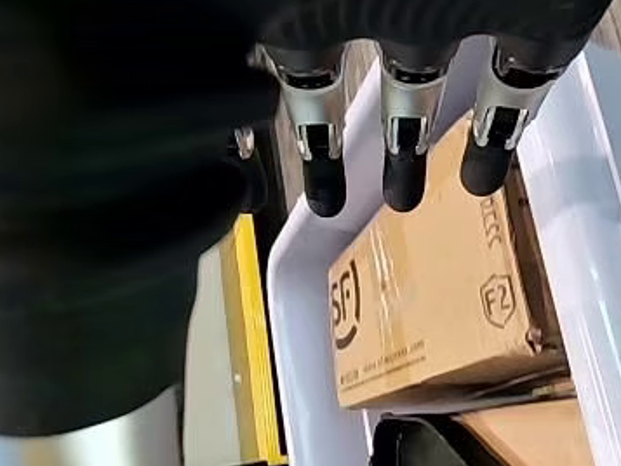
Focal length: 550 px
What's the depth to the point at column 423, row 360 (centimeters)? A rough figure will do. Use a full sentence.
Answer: The photo places the point at column 423, row 360 at a depth of 33 centimeters.
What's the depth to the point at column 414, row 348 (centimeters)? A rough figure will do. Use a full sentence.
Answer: The photo places the point at column 414, row 348 at a depth of 34 centimeters.
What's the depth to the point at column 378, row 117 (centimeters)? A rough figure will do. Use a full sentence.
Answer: The photo places the point at column 378, row 117 at a depth of 33 centimeters.
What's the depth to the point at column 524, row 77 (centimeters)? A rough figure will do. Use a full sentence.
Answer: The photo places the point at column 524, row 77 at a depth of 12 centimeters.
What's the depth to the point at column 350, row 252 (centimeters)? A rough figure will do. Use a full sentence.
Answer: The photo places the point at column 350, row 252 at a depth of 44 centimeters.
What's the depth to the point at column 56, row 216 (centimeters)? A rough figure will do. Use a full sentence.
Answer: The photo places the point at column 56, row 216 at a depth of 6 centimeters.
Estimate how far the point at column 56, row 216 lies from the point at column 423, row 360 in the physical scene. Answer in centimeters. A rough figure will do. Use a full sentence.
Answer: The vector from the point at column 423, row 360 to the point at column 56, row 216 has a length of 30 centimeters.
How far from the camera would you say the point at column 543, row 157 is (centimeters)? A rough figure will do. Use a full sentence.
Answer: From the viewpoint of this photo, the point at column 543, row 157 is 19 centimeters away.
